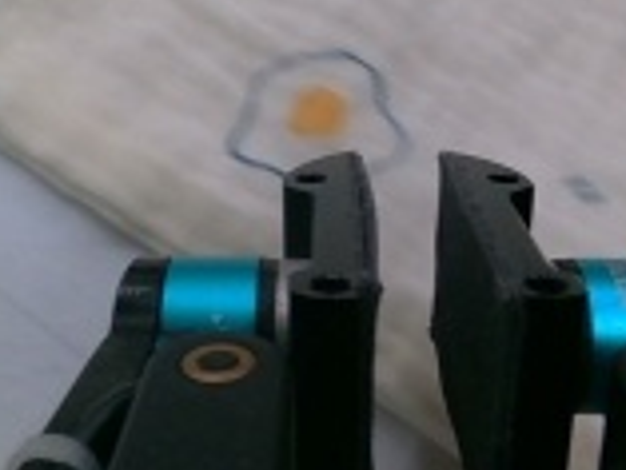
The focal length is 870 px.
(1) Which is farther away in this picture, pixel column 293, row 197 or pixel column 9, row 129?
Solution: Pixel column 9, row 129.
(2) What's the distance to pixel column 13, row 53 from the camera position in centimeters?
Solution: Around 15 centimetres.
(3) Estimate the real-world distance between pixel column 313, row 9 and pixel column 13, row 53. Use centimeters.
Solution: Around 5 centimetres.
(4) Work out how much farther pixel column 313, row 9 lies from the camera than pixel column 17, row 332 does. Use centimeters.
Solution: Around 3 centimetres.
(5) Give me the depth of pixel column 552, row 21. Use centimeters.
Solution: Around 16 centimetres.
